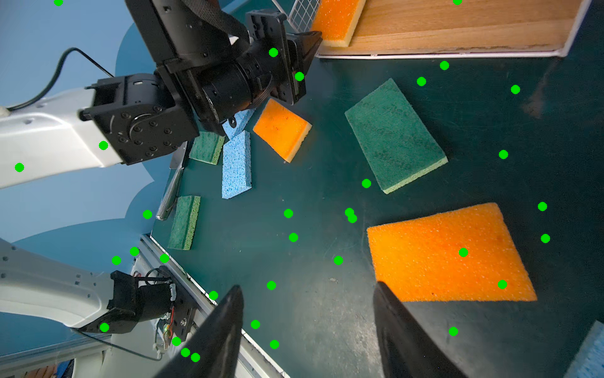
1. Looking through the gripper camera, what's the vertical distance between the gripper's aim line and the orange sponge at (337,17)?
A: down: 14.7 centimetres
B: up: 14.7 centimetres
B
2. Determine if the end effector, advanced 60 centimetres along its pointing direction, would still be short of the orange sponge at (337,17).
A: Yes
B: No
B
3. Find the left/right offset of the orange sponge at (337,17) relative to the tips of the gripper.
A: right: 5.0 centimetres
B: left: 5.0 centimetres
A
